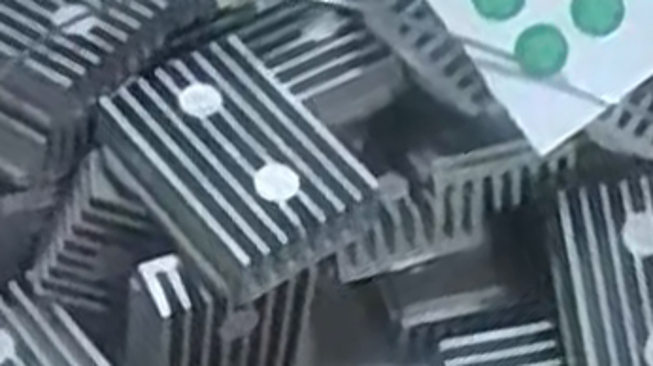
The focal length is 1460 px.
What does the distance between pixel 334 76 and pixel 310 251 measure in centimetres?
4.6

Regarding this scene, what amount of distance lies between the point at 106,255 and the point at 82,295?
0.51 inches

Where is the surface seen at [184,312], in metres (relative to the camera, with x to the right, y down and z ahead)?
(-0.025, 0.023, 0.257)

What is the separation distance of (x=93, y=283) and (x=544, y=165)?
9.2 cm

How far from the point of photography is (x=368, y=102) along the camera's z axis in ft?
0.958

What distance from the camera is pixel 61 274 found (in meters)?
0.284

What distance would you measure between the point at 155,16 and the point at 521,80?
70 millimetres

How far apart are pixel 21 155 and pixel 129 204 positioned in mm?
24

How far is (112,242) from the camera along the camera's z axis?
277 mm

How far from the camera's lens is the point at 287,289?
264mm

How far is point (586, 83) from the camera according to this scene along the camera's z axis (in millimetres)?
268

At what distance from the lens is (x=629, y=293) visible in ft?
0.913

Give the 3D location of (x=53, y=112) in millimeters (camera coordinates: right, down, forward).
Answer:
(-51, -13, 272)

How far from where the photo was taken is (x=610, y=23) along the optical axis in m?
0.270

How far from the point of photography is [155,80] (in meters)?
0.268

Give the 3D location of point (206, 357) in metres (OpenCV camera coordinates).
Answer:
(-0.022, 0.032, 0.270)

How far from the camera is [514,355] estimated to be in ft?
0.946
